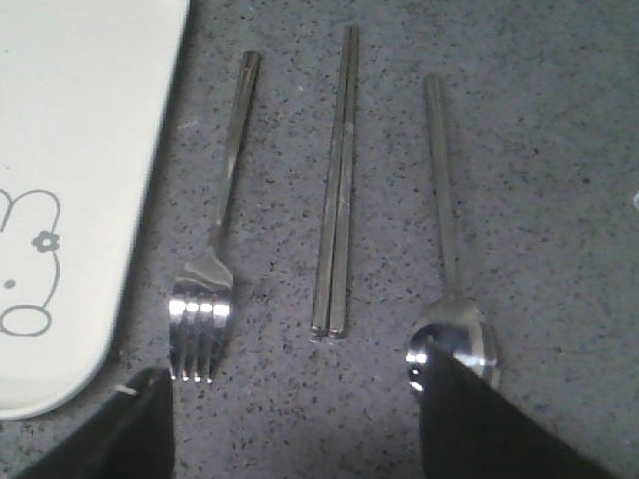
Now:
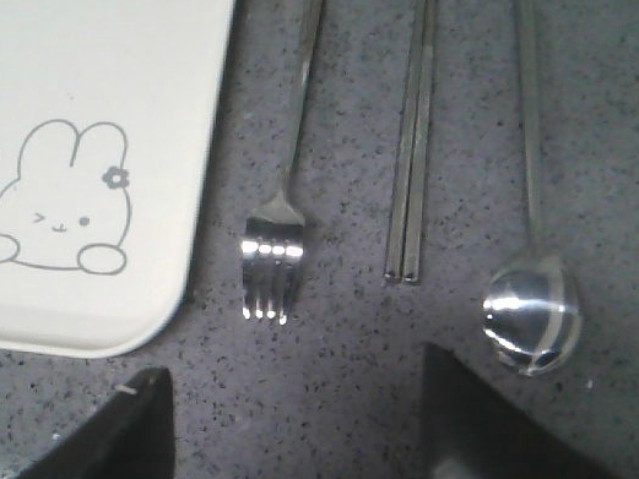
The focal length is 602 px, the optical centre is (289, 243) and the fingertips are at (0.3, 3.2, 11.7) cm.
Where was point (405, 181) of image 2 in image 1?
[330, 241]
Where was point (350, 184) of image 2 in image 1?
[278, 244]
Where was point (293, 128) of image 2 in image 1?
[224, 194]
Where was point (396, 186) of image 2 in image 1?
[322, 246]
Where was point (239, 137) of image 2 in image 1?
[172, 203]
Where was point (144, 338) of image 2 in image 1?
[64, 397]
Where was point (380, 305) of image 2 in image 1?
[308, 359]
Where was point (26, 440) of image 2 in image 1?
out of view
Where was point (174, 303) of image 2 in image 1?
[98, 362]
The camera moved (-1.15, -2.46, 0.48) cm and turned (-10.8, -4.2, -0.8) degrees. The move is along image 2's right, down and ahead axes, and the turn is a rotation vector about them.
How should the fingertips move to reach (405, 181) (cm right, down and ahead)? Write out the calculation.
Match in image 1: (330, 241)
Lens distortion: small
Without the rotation = (330, 241) rotated by (10.8, 4.2, 0.8) degrees = (377, 126)
Disparity in y = 126 - 181 = -55 px
Pixels from centre = 126 - 243 = -117 px
Depth = (focal length * move down - pixels from centre * move ahead) / disparity = (602 * (-2.46) - (-117) * 0.48) / (-55) = (-1480.92 - (-56.16)) / (-55) = -1424.76 / (-55) = 25.9 cm
Right of the camera = (x - centre x) * depth / focal length = (405 - 289) * 25.9 / 602 = 5.0 cm
Down from the camera = (y - centre y) * depth / focal length = (181 - 243) * 25.9 / 602 = -2.7 cm
From the fingertips = (right, down, depth) - fingertips = (5.0, -2.7, 25.9) - (0.3, 3.2, 11.7) = (4.7, -5.9, 14.2) cm
If I closed now, would that point be between the fingertips? no
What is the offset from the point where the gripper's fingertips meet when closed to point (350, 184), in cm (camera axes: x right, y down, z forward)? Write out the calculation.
Match in image 1: (278, 244)
Lens distortion: small
Without the rotation = (278, 244) rotated by (10.8, 4.2, 0.8) degrees = (323, 129)
Disparity in y = 129 - 184 = -55 px
Pixels from centre = 129 - 243 = -114 px
Depth = (focal length * move down - pixels from centre * move ahead) / disparity = (602 * (-2.46) - (-114) * 0.48) / (-55) = (-1480.92 - (-54.72)) / (-55) = -1426.2 / (-55) = 25.9 cm
Right of the camera = (x - centre x) * depth / focal length = (350 - 289) * 25.9 / 602 = 2.6 cm
Down from the camera = (y - centre y) * depth / focal length = (184 - 243) * 25.9 / 602 = -2.5 cm
From the fingertips = (right, down, depth) - fingertips = (2.6, -2.5, 25.9) - (0.3, 3.2, 11.7) = (2.3, -5.7, 14.2) cm
If I closed now, would that point be between the fingertips? no
